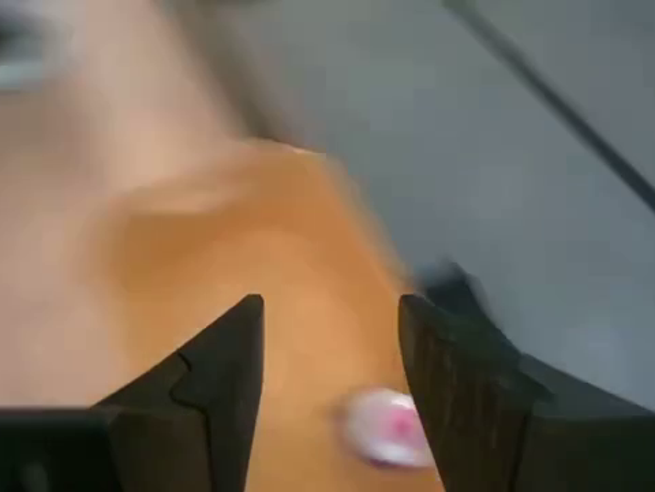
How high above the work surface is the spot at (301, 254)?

0.0 centimetres

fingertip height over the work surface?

18.4 centimetres

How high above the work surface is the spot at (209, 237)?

1.9 centimetres

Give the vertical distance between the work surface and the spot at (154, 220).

5.8 centimetres

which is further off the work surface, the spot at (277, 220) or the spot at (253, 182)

the spot at (253, 182)

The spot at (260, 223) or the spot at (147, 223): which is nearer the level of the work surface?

the spot at (260, 223)

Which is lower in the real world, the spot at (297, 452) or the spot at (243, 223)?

the spot at (297, 452)

